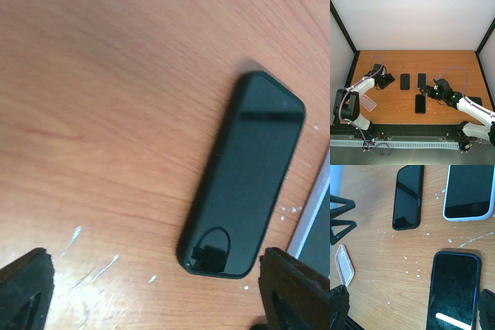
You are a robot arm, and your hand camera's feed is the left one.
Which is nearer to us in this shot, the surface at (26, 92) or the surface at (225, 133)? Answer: the surface at (26, 92)
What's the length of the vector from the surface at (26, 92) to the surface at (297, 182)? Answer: around 23cm
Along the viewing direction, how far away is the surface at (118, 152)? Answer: around 16cm
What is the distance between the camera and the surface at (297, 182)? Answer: around 25cm
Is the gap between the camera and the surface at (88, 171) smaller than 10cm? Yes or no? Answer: no
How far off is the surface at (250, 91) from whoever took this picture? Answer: around 19cm
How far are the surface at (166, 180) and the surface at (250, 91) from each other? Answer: around 8cm
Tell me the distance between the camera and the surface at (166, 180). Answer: around 18cm
